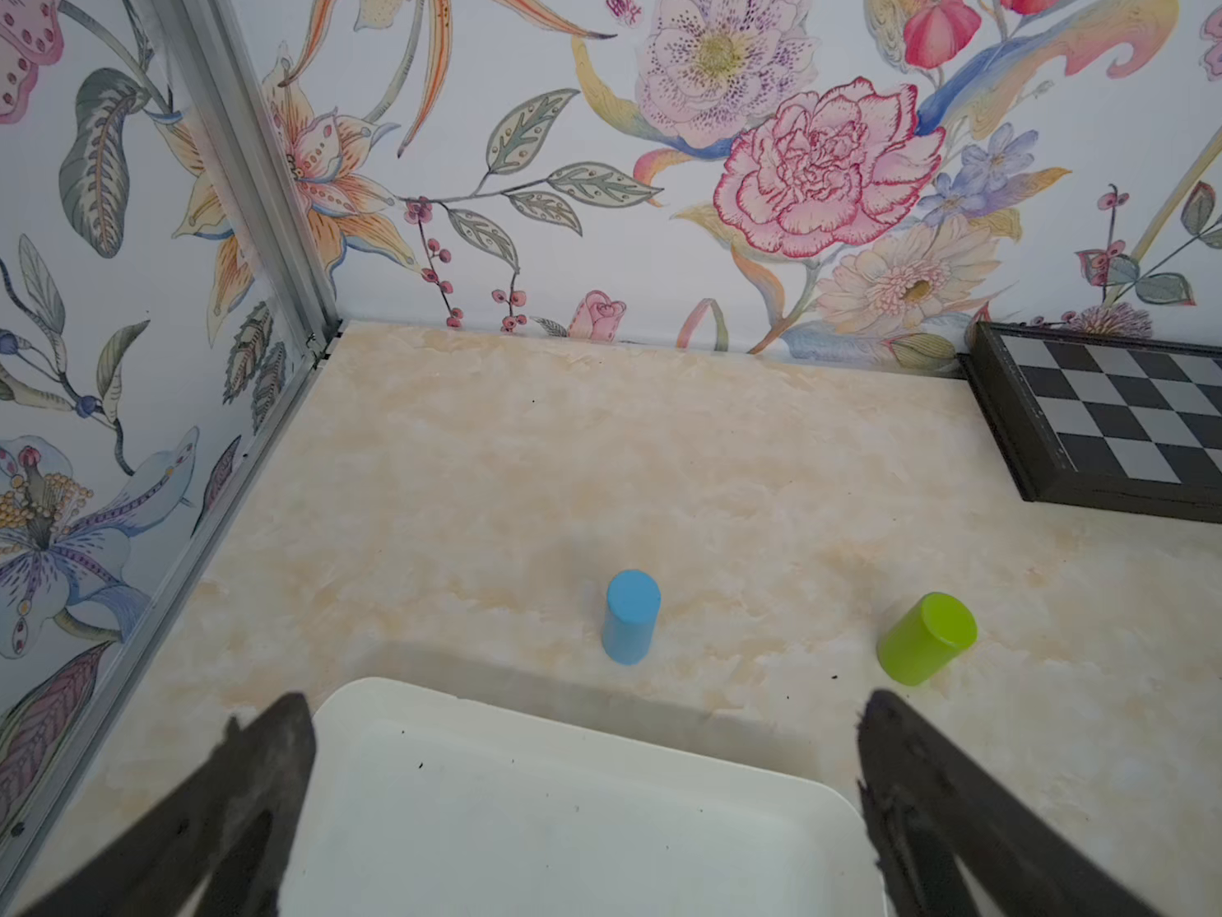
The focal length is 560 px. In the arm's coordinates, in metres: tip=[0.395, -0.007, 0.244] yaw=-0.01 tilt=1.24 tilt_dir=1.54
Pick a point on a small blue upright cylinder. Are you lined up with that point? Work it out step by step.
Small blue upright cylinder: pixel (633, 614)
Going straight down, the gripper lands at: (569, 892)
Error right in the picture ≈ 0.031 m
Error up in the picture ≈ 0.103 m
Picture right, in the arm's axes = (cos(yaw), sin(yaw)) = (cos(-0.01), sin(-0.01)) = (1.000, -0.010)
Picture up, in the arm's axes = (-sin(yaw), cos(yaw)) = (0.010, 1.000)
Move = error right · picture right + error up · picture up = 0.031 · (1.000, -0.010) + 0.103 · (0.010, 1.000) = (0.032, 0.103) m
Goal = tip + move = (0.395, -0.007) + (0.032, 0.103) = (0.427, 0.096) m
Length of the move = √(0.032² + 0.103²) = 0.108 m
Lined up (within 0.02 m)? 0.108 ≥ 0.02, so no
